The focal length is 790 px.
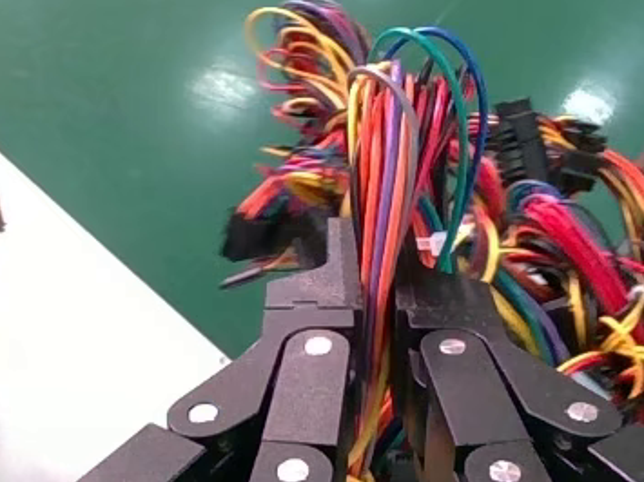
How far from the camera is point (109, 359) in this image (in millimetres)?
630

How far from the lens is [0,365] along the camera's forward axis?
60.7 cm

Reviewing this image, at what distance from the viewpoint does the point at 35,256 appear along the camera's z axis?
666 millimetres

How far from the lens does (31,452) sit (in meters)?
0.576

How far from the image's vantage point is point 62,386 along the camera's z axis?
0.609m

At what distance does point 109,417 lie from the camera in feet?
1.981

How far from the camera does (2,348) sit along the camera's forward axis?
2.018 ft
